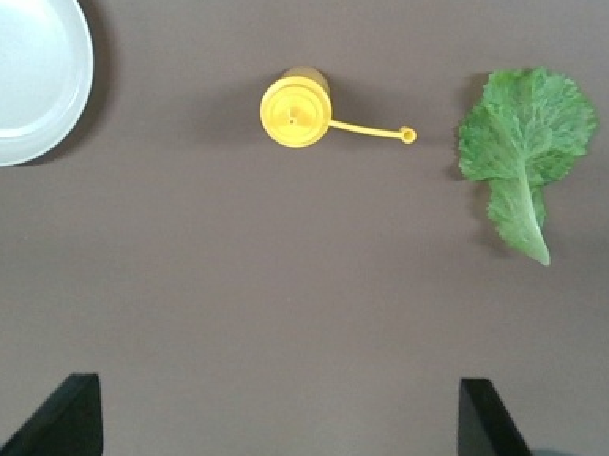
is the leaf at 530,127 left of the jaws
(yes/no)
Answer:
No
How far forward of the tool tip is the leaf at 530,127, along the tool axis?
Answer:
0.371 metres or so.
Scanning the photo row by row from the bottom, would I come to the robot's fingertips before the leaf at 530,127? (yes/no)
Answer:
Yes.
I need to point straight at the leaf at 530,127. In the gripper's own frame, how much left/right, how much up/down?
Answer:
Go 0.191 metres right and 0.054 metres up.
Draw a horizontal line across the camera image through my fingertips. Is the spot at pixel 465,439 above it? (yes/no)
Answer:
No.
